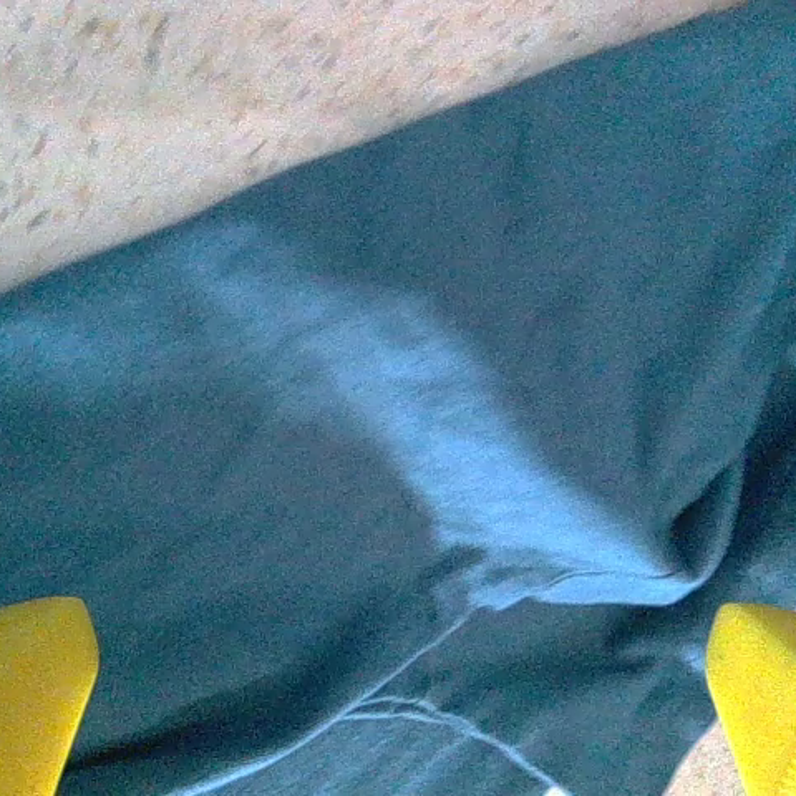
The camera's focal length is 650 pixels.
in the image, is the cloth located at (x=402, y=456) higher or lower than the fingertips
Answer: higher
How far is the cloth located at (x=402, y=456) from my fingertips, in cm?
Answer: 7.7 cm
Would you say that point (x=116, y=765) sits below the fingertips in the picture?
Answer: yes
